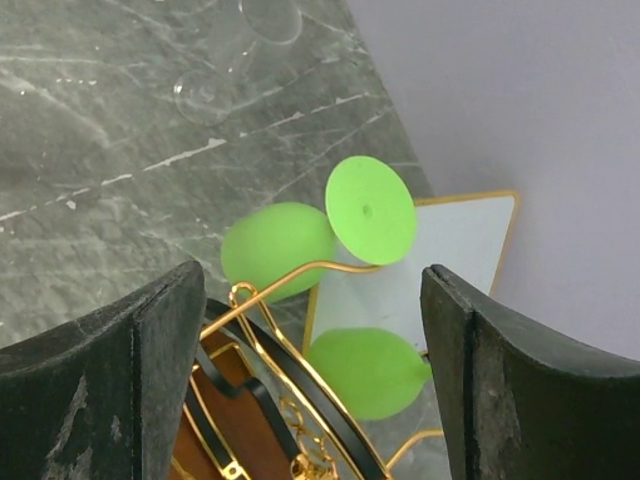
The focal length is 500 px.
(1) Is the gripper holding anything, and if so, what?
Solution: No, it isn't holding anything
(2) Camera-to-white panel at (463, 245) range (cm)? A rough figure will do. Tell me briefly.
Solution: Looks like 58 cm.
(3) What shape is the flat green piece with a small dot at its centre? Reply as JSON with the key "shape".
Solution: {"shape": "round"}
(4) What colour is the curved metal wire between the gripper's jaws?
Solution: Gold
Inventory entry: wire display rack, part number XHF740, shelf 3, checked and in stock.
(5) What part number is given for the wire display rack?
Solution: XHF740
